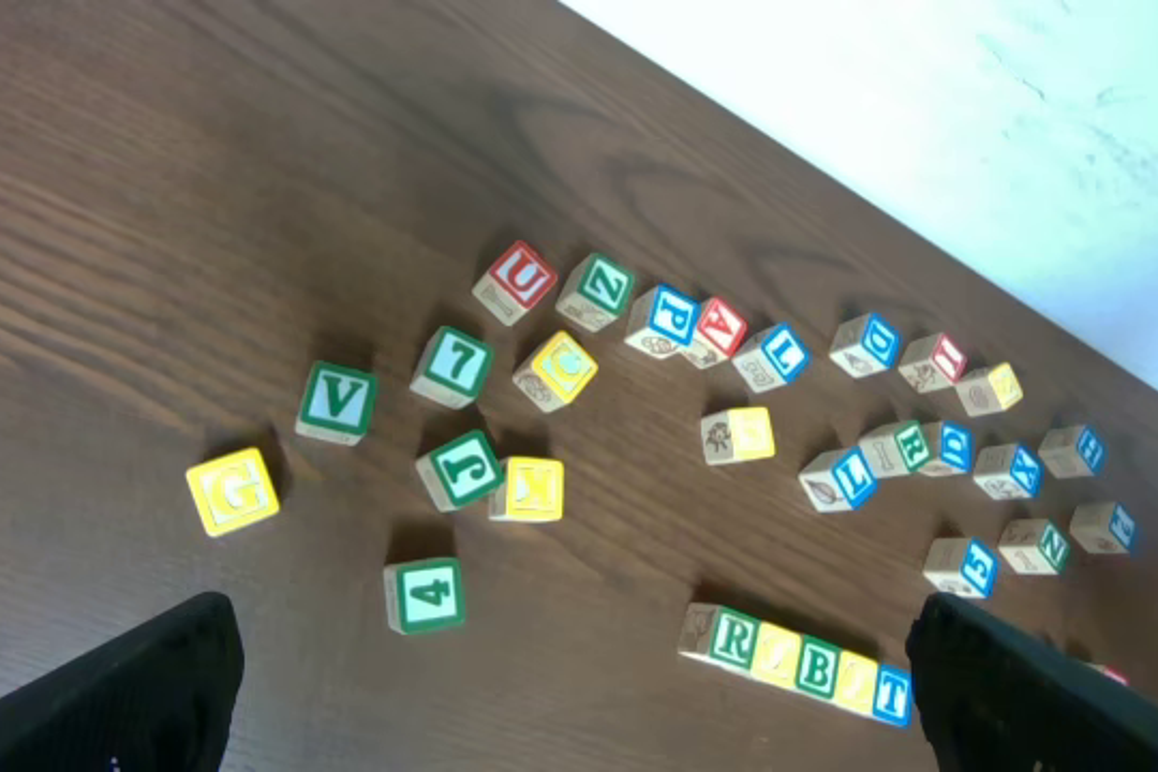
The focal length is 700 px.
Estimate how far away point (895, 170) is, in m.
0.519
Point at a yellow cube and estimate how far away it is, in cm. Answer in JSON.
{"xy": [228, 481], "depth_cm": 29.7}
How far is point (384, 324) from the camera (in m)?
0.372
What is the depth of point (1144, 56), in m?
0.394
